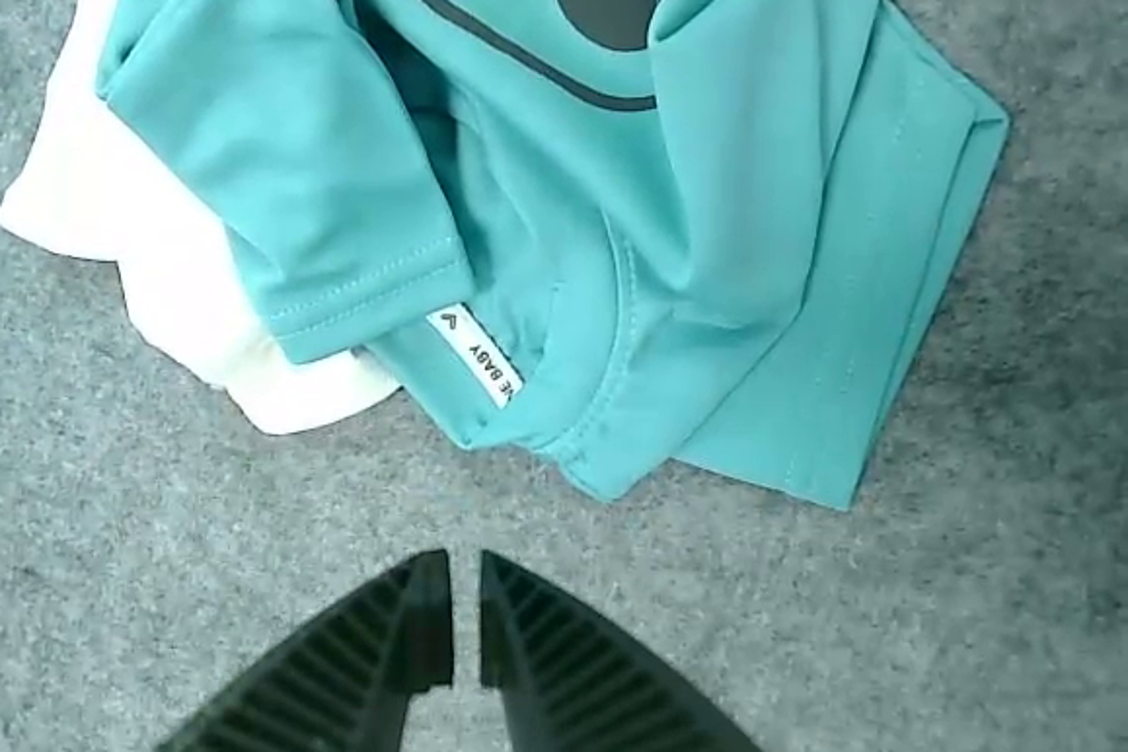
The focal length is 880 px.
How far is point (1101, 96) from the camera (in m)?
0.218
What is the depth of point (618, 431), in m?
0.242
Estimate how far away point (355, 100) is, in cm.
20.9
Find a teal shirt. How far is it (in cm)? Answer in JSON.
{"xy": [663, 189], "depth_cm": 21.5}
